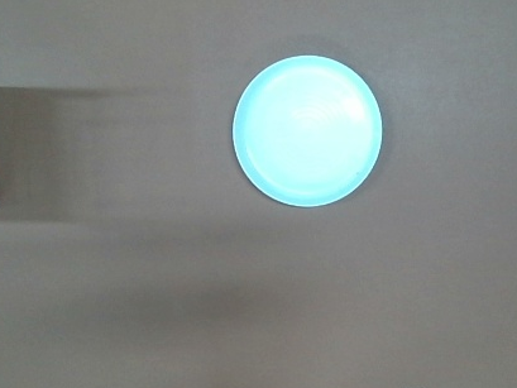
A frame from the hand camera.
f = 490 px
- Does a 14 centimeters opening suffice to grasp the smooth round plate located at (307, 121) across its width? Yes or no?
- No.
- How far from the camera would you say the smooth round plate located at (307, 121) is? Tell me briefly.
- Roughly 61.5 centimeters.
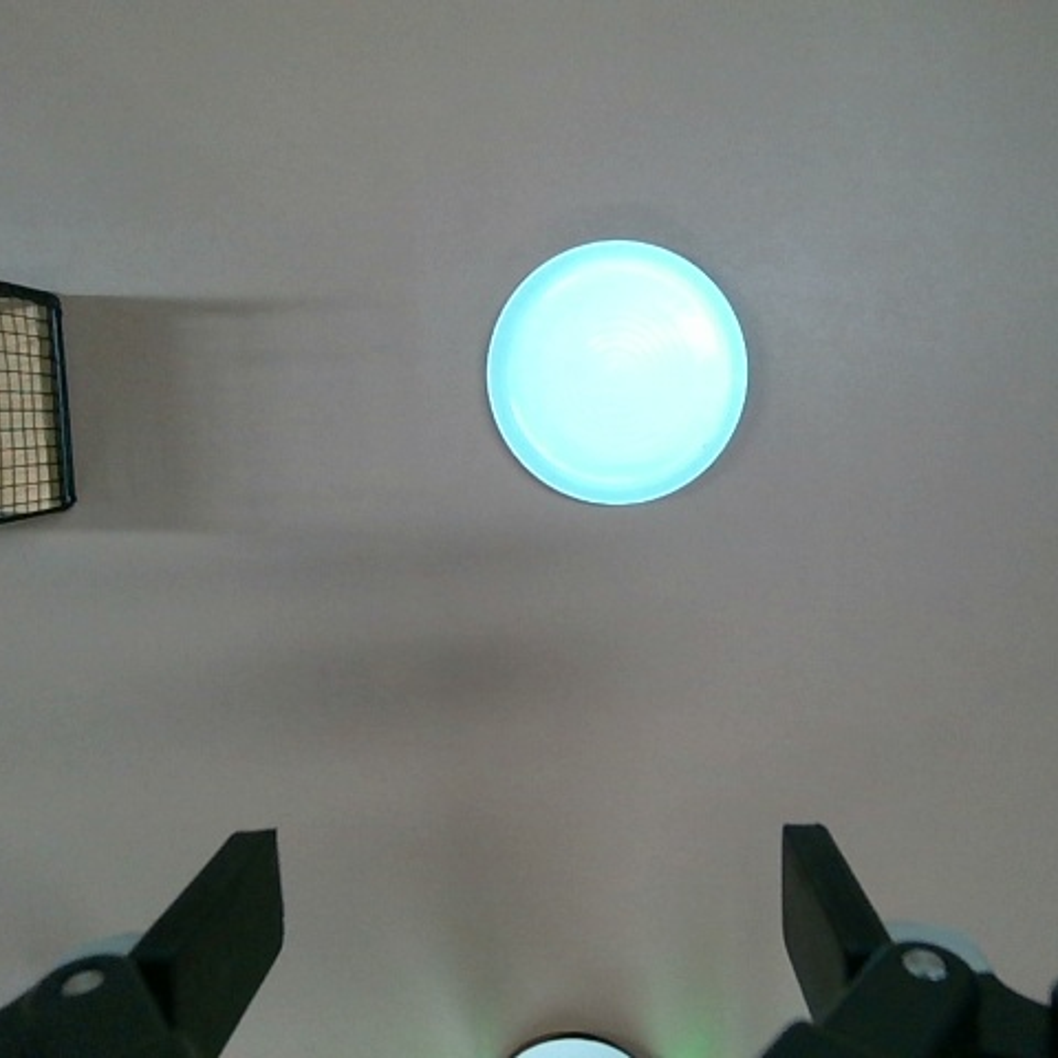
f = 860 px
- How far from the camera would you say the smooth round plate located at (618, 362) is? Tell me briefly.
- Roughly 61.5 centimeters.
